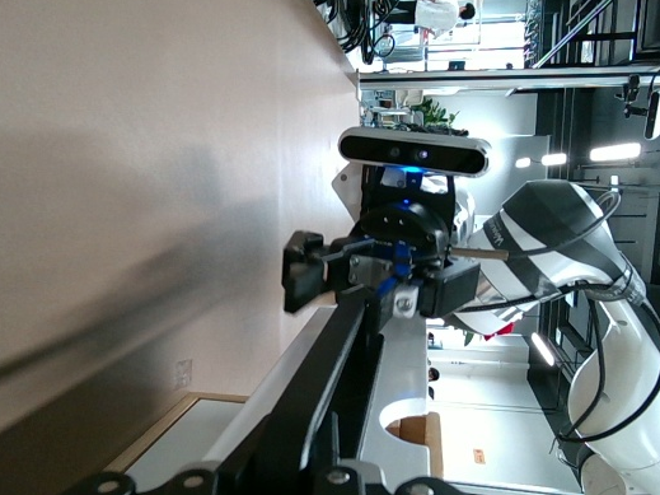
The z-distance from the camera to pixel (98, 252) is 11.6 in.
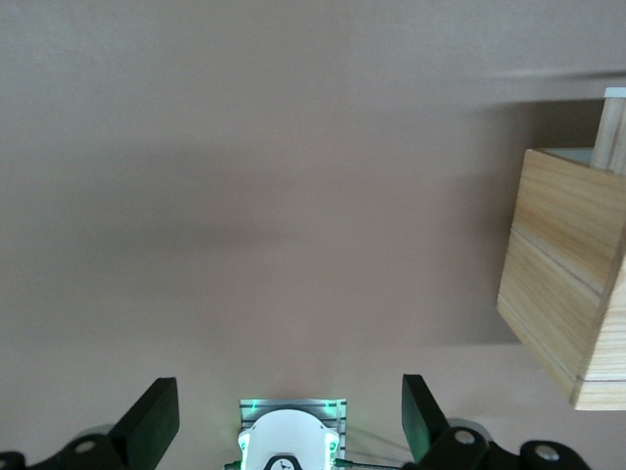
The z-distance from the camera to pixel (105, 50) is 18.2 in.
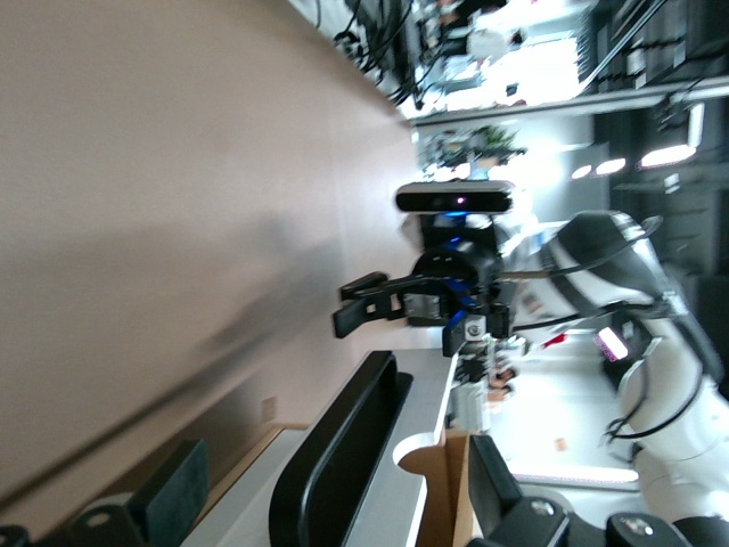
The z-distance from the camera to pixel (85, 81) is 10.4 in.
